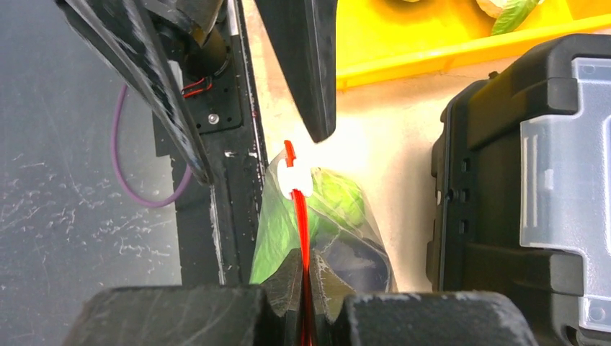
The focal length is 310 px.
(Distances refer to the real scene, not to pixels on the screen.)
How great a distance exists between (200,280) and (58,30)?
0.410 meters

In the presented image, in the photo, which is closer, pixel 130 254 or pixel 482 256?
pixel 482 256

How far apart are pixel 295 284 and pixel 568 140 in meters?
0.163

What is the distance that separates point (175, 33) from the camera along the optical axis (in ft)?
0.975

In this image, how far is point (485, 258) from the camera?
20.1cm

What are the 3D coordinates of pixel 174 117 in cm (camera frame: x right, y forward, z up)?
(-3.8, 8.7, 1.7)

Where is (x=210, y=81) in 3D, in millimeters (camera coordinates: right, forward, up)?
(-130, 403, 123)

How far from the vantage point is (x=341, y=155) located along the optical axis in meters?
0.383

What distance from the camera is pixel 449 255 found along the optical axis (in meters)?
0.244

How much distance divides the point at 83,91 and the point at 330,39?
0.456 m

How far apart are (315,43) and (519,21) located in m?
0.383

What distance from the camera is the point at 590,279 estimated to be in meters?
0.148

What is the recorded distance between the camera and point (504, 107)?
197 millimetres

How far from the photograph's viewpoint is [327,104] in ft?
0.345

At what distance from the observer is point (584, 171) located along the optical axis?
0.157m

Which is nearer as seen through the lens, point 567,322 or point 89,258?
point 567,322

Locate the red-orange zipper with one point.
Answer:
[301, 223]
